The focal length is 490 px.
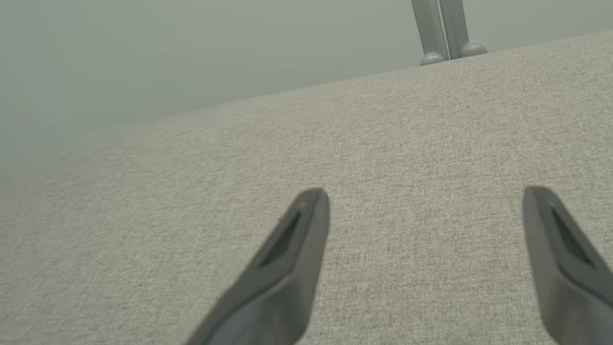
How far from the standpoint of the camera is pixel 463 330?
7.90 inches

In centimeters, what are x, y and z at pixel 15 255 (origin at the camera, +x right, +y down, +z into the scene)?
(-19.9, 5.8, 38.5)

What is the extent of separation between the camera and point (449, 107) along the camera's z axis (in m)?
0.343

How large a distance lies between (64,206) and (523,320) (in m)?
0.358

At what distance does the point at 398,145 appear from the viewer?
32.1 cm

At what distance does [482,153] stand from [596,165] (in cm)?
6.6

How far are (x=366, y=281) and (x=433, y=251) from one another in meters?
0.036

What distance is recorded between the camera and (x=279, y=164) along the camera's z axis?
0.354 m

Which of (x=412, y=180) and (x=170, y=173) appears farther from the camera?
(x=170, y=173)

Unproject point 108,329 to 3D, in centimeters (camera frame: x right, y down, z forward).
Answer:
(-10.3, 8.4, 28.6)

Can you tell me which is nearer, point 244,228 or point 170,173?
point 244,228

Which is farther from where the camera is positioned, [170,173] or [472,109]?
[170,173]

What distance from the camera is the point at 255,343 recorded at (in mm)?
76

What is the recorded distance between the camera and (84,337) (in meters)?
0.289

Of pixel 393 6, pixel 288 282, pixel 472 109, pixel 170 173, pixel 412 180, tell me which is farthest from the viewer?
pixel 393 6

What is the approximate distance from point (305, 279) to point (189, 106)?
84.0 centimetres

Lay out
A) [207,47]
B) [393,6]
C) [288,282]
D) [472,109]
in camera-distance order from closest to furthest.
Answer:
[288,282] < [472,109] < [393,6] < [207,47]

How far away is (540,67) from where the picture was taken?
0.353m

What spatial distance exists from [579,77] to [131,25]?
2.314 feet

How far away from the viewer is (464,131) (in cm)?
30.9

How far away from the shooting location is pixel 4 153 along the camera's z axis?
1061mm

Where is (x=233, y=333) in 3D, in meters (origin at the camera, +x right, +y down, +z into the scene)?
(-0.010, 0.024, 0.076)

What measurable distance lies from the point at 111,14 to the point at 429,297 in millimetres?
762
